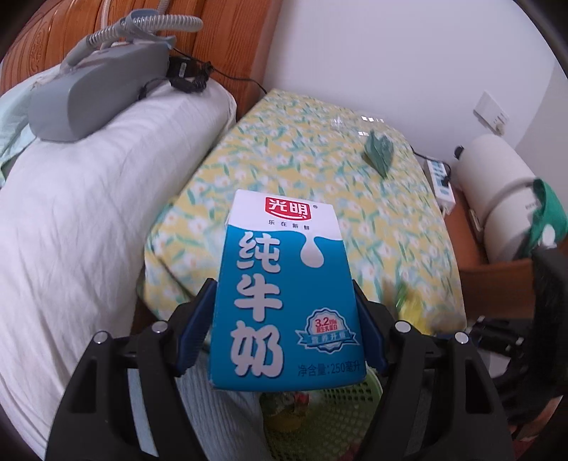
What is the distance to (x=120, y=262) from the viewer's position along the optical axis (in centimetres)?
15.1

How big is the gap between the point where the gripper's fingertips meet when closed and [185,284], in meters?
0.116

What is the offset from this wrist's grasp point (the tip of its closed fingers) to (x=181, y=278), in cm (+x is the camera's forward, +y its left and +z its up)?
(6.2, 9.5, -1.0)

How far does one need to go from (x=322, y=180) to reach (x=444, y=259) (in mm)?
215

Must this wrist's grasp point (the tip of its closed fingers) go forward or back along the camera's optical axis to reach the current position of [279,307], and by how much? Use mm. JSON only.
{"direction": "back", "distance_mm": 46}

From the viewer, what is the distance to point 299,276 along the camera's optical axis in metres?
0.097

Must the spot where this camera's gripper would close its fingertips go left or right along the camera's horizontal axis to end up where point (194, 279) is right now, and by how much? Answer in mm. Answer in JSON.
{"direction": "left", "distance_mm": 81}

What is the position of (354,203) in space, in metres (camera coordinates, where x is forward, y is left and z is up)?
(0.270, -0.096, 0.037)

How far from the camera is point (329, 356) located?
0.076 meters

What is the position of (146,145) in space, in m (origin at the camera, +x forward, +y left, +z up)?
(0.191, 0.145, 0.093)

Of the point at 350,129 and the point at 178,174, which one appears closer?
the point at 178,174

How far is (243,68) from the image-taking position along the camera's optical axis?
1.122ft

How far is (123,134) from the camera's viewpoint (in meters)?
0.181

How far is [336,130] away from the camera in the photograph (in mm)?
393

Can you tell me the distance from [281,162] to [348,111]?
13.78 inches

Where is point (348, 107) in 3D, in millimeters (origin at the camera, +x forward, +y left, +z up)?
(522, -191, 346)

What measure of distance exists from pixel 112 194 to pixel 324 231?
181 millimetres

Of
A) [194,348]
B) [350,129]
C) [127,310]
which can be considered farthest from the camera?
[350,129]

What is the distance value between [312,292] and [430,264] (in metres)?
0.236

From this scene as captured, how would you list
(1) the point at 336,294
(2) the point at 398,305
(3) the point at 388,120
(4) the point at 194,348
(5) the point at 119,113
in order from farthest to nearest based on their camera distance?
(3) the point at 388,120 > (5) the point at 119,113 > (2) the point at 398,305 > (1) the point at 336,294 > (4) the point at 194,348

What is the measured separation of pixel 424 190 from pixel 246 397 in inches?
17.08

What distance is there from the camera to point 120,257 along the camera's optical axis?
5.95 inches

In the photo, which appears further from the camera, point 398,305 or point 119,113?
point 119,113

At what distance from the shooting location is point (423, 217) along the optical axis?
0.966 feet

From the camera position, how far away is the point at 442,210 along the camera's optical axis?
0.401 metres

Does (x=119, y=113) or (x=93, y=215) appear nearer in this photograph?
(x=93, y=215)

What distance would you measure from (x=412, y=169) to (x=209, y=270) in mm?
423
